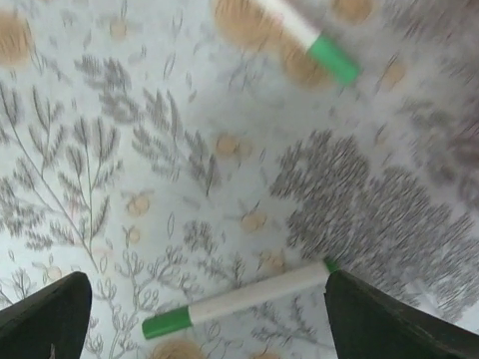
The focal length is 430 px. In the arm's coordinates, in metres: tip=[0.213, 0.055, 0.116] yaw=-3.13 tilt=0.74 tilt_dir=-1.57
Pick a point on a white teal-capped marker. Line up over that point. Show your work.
White teal-capped marker: at (309, 276)
Where the gripper would land: (206, 232)
Error right in the picture ≈ 0.063 m
Error up in the picture ≈ -0.028 m
Picture right, in the arm's axes = (cos(yaw), sin(yaw)) = (cos(-3.13), sin(-3.13)) = (-1.000, -0.012)
Picture up, in the arm's axes = (-sin(yaw), cos(yaw)) = (0.012, -1.000)
Move = error right × picture right + error up × picture up = 0.063 × (-1.000, -0.012) + (-0.028) × (0.012, -1.000) = (-0.063, 0.027) m
Target = tip + move = (0.213, 0.055) + (-0.063, 0.027) = (0.150, 0.082) m
Distance to move = √((-0.063)² + 0.027²) = 0.069 m
Lined up before the move (within 0.02 m)? 0.069 ≥ 0.02, so no
